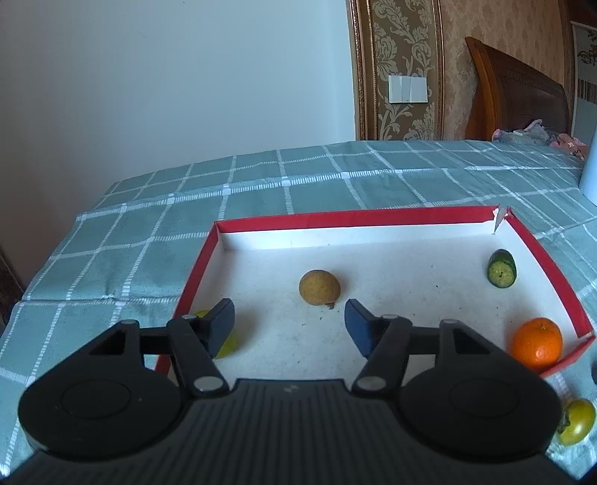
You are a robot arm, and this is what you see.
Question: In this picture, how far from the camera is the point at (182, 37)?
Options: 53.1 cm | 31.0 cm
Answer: 53.1 cm

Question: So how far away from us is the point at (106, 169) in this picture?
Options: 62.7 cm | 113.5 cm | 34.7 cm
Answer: 62.7 cm

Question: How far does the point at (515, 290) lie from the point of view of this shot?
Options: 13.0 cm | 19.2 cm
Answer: 19.2 cm

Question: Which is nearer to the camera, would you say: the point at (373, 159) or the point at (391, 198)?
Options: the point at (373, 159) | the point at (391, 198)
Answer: the point at (391, 198)

